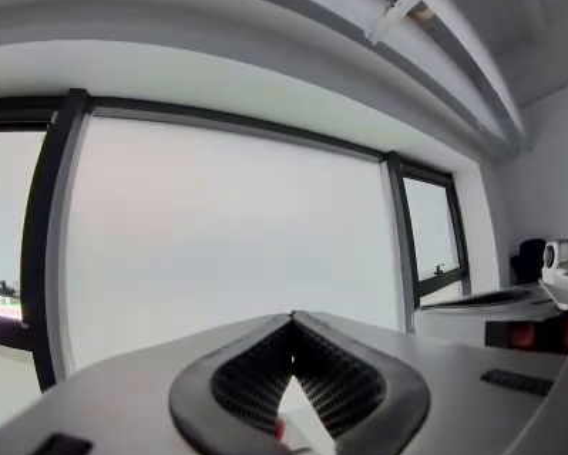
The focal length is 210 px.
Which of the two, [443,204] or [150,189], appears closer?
[150,189]

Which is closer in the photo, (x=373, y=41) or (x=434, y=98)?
(x=373, y=41)

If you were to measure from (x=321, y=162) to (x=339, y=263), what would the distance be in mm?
533

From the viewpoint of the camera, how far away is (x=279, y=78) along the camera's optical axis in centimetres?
65.4

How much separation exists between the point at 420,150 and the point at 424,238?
61.0 centimetres

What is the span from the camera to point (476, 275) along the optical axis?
56.27 inches

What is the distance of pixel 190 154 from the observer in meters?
0.810

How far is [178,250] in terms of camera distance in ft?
2.430

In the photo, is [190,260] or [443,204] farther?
[443,204]

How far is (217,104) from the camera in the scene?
78.0 cm

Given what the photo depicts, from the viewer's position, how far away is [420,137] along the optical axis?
40.88 inches

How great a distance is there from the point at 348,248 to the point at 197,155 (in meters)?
0.834

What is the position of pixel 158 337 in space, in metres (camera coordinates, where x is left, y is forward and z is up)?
(0.437, 0.658, -0.393)

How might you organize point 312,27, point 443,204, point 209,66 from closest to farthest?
point 209,66 → point 312,27 → point 443,204

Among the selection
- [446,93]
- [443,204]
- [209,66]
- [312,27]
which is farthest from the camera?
[443,204]

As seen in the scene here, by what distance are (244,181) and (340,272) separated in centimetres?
62.8

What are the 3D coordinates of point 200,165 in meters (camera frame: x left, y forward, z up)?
(0.345, 0.823, 0.250)

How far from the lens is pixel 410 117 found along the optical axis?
0.978 metres

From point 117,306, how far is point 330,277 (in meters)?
0.878

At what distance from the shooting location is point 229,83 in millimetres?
662

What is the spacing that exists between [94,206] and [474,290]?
2.504 metres

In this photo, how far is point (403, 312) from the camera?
1138 mm

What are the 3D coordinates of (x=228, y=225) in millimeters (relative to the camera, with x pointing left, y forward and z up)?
(220, 836, 7)
